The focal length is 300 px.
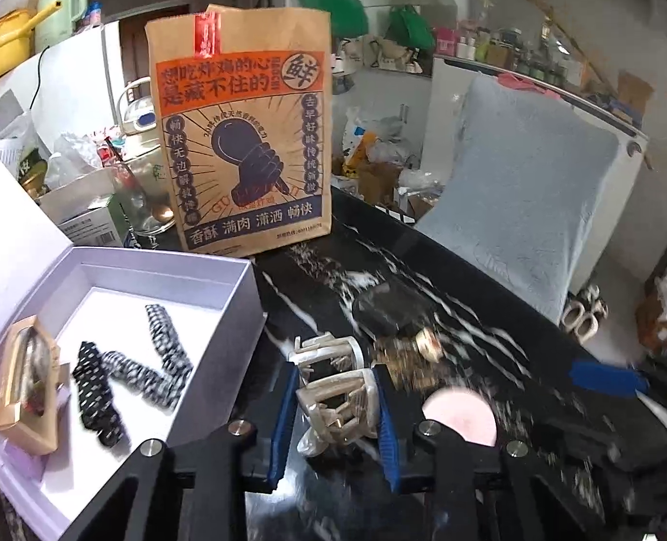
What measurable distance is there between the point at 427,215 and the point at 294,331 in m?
0.662

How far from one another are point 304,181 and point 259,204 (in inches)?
1.83

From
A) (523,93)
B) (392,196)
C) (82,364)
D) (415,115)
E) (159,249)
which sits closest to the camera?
(82,364)

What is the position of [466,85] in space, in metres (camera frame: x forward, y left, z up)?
(1.181, -0.669, 0.959)

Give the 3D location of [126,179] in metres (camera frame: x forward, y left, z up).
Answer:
(0.304, 0.267, 0.125)

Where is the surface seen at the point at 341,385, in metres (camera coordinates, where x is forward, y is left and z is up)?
(0.111, -0.003, -0.045)

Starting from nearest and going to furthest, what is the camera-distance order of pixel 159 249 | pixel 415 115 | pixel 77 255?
pixel 77 255 → pixel 159 249 → pixel 415 115

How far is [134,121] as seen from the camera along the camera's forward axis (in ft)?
1.011

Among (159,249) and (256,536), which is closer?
(256,536)

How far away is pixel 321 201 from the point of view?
29.1cm

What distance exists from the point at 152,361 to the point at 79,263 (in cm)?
15.6

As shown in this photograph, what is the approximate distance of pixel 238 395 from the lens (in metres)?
0.178

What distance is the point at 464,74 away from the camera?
3.824 feet

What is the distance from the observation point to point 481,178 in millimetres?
666

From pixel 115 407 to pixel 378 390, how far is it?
0.193m

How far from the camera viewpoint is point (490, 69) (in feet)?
3.460

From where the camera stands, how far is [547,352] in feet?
0.666

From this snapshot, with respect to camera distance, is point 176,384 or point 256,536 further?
point 176,384

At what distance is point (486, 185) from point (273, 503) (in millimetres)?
768

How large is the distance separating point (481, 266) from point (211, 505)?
74.7cm

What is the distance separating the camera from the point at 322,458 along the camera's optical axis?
0.149m

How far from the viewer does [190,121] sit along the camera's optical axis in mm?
189

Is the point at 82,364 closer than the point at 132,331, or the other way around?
the point at 82,364
